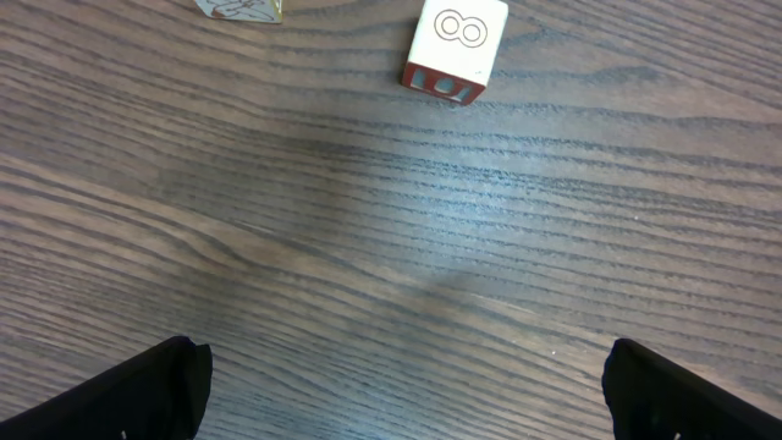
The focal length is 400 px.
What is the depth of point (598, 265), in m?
0.177
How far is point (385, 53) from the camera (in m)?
0.169
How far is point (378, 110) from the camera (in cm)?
16.9
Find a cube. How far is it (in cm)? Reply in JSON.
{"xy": [460, 29], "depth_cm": 13.9}
